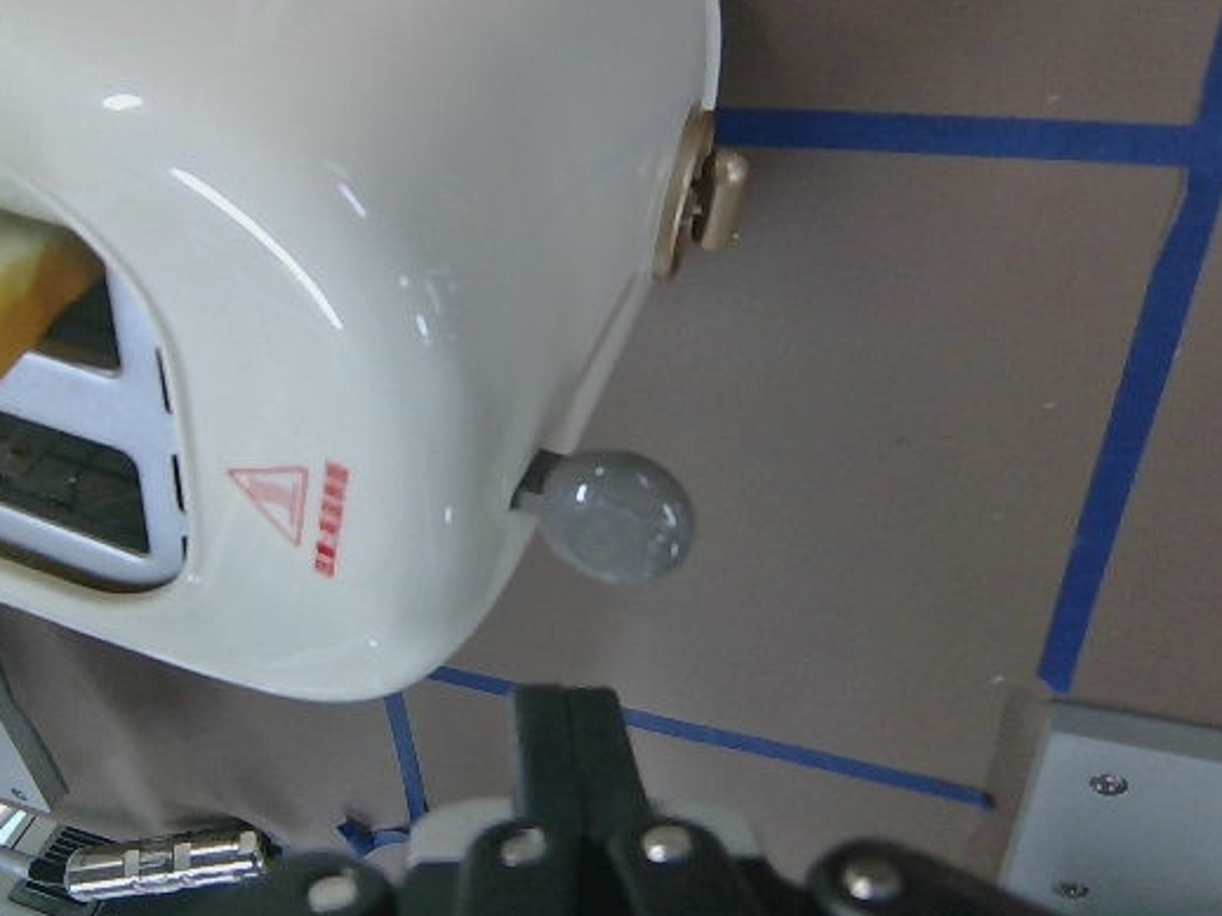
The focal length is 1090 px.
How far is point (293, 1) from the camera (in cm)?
15.3
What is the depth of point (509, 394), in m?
0.16
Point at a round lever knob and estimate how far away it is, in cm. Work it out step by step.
Position in the image: (615, 514)
Edges: (538, 518), (693, 518)
Span in the image = 693 − 538 = 155 px
Actual span ≈ 2.3 cm
Distance = focal length × actual span ÷ span in the image = 1090 × 2.3 ÷ 155 = 16.2 cm
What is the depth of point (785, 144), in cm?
27.2
